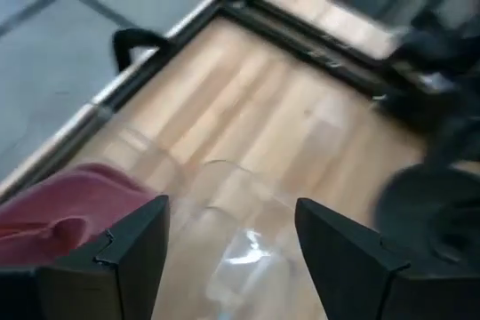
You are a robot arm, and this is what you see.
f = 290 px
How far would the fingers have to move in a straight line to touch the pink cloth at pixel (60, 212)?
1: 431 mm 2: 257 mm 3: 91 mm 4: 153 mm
2: 257 mm
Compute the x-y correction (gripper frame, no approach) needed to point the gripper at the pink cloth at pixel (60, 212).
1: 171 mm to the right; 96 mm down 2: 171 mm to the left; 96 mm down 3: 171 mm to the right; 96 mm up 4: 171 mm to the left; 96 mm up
2: 171 mm to the left; 96 mm down
